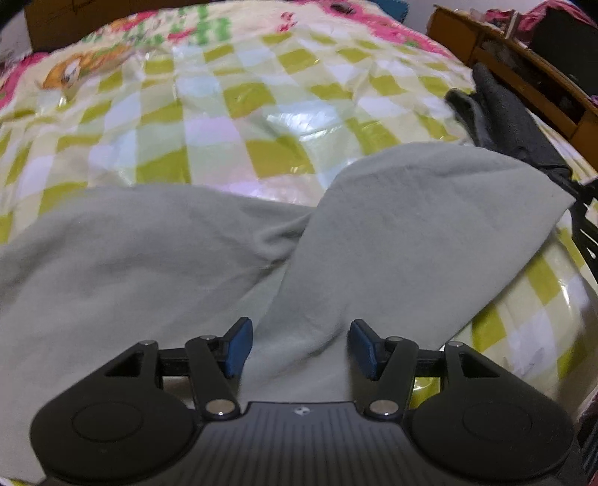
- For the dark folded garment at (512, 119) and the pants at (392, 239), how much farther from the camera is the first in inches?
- The dark folded garment at (512, 119) sits 3.4 inches further back.
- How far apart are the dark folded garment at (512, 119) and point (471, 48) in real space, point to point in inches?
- About 45.9 inches.
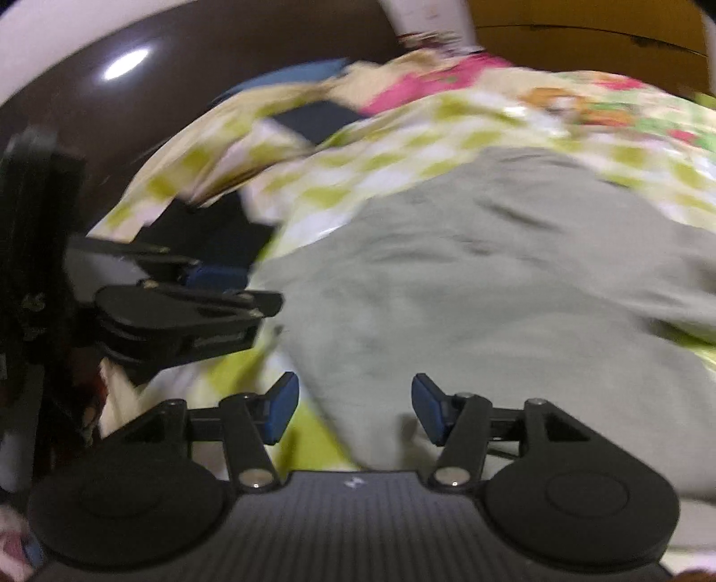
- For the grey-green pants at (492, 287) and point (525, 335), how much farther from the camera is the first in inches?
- The grey-green pants at (492, 287) sits 1.5 inches further back.
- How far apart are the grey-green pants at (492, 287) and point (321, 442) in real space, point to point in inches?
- About 6.0 inches.
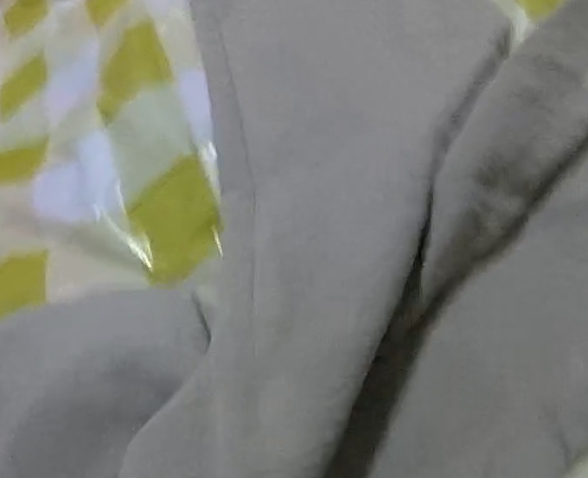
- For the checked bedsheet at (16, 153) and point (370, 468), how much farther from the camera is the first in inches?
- The checked bedsheet at (16, 153) sits 7.7 inches further back.
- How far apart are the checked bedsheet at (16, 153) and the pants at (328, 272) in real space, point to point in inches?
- About 10.4 inches.
